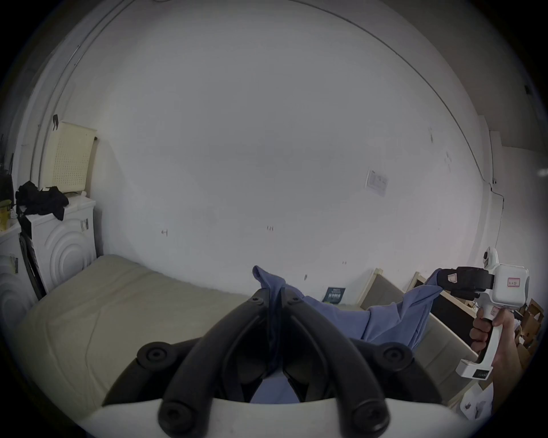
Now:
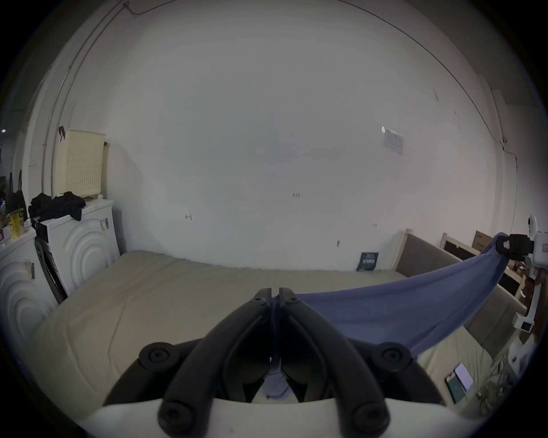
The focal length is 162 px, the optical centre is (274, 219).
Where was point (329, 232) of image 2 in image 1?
[299, 266]
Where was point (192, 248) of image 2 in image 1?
[165, 262]
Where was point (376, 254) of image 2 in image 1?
[342, 289]
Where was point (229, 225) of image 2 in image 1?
[202, 247]
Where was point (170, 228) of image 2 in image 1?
[146, 239]
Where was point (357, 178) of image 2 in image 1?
[334, 218]
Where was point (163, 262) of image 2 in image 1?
[137, 272]
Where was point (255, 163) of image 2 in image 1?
[235, 191]
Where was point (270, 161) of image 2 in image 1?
[251, 192]
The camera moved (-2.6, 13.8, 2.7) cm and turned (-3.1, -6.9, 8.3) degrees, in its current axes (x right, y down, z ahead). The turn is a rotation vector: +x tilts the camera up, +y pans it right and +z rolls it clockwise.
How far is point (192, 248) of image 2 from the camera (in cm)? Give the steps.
Same point in image 1: (165, 262)
Lens distortion: too large to triangulate
Depth by eye ≈ 98.2 cm
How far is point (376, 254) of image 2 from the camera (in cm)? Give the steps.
Same point in image 1: (342, 289)
Lens distortion: too large to triangulate
Depth by eye ≈ 108.3 cm
